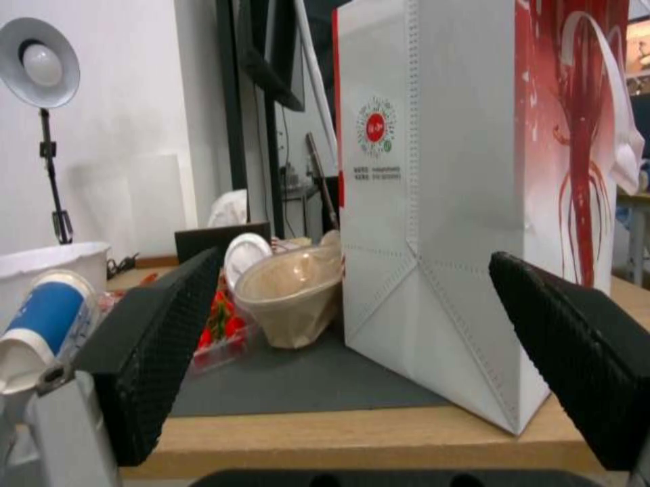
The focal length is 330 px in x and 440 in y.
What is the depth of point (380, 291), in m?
0.33
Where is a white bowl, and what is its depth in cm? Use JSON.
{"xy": [84, 259], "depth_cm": 52.4}
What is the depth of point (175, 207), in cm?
87.6
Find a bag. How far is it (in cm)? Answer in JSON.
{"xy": [488, 136], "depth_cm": 22.7}
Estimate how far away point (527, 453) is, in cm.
22.6
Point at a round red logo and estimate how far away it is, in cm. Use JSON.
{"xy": [376, 126], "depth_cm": 31.2}
